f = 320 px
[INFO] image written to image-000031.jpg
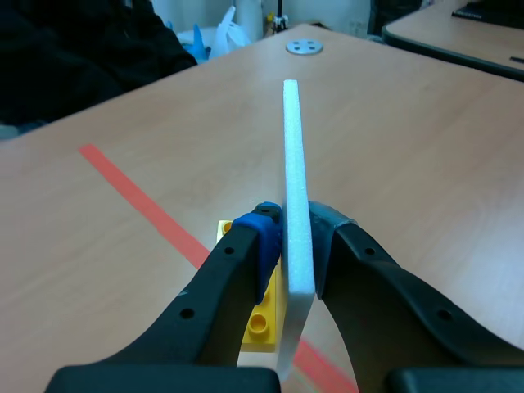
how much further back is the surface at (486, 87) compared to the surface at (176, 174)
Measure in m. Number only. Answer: 0.113
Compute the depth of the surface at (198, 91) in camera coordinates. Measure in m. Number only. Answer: 0.475
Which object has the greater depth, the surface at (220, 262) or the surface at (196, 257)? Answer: surface at (196, 257)
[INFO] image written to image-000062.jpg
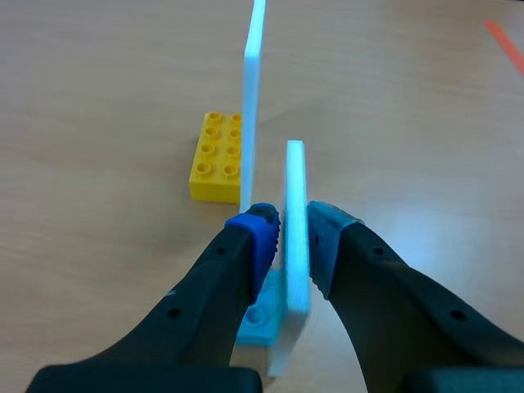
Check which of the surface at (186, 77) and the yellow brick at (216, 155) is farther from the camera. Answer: surface at (186, 77)
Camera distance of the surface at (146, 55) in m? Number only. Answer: 0.272
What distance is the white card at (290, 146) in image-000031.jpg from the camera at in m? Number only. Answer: 0.122
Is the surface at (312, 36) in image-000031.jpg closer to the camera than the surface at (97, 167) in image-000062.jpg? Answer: no
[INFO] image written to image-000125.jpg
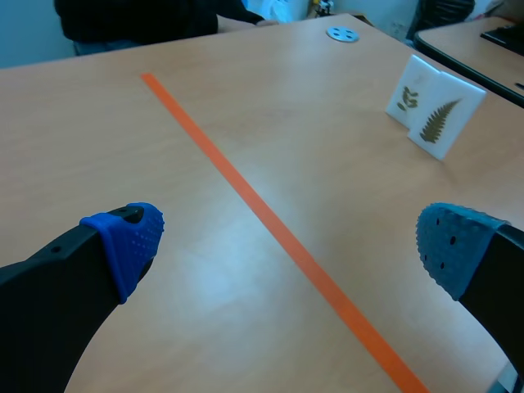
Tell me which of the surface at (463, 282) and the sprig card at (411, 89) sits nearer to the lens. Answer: surface at (463, 282)
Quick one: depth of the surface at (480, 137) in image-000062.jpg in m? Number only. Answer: 0.255
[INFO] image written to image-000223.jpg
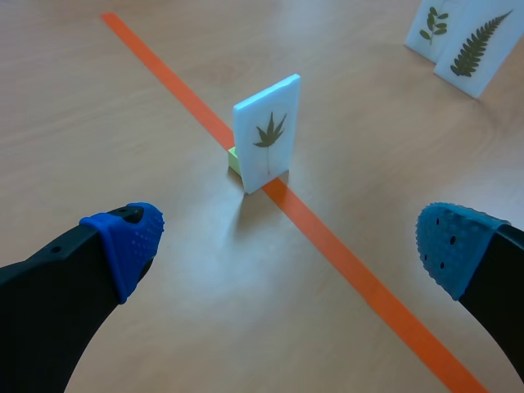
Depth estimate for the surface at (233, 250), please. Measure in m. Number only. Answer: 0.235
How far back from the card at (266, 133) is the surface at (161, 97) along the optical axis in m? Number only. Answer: 0.091
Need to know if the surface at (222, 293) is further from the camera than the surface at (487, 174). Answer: no
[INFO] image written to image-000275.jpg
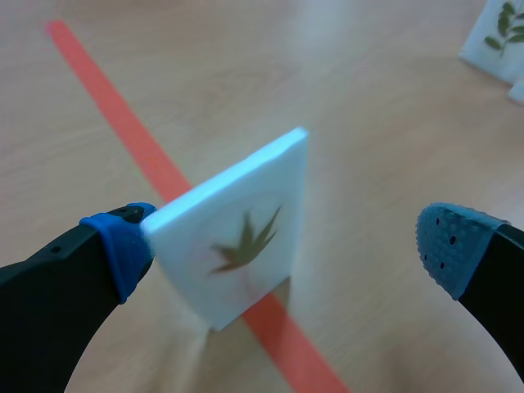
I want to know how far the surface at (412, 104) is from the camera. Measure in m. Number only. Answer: 0.243
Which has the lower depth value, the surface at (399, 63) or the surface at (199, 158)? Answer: surface at (199, 158)
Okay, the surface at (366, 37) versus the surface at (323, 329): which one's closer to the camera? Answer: surface at (323, 329)
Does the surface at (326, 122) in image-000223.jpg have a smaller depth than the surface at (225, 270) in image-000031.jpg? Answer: no
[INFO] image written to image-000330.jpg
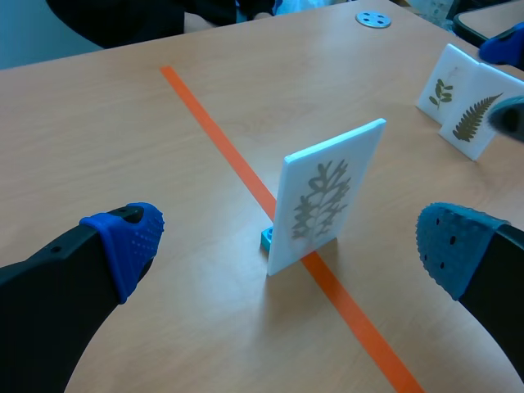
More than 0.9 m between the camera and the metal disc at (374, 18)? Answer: no
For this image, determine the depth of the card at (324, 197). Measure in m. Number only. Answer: 0.253
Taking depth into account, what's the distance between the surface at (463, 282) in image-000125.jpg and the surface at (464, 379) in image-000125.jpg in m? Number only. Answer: 0.251
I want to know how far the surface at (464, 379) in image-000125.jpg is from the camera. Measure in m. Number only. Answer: 0.273
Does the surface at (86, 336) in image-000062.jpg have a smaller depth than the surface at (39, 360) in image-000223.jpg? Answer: no
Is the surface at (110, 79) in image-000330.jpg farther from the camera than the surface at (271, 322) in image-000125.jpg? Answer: yes
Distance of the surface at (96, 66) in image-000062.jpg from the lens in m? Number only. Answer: 0.260
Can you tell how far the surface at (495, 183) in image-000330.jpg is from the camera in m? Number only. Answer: 0.393
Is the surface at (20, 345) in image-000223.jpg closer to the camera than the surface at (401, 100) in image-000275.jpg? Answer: yes
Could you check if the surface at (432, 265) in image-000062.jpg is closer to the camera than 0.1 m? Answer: no
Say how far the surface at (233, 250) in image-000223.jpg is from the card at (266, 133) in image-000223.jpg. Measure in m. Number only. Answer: 0.086
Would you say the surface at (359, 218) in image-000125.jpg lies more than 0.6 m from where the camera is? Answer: no
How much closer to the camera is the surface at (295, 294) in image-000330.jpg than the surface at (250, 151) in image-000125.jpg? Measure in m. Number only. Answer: 0.118
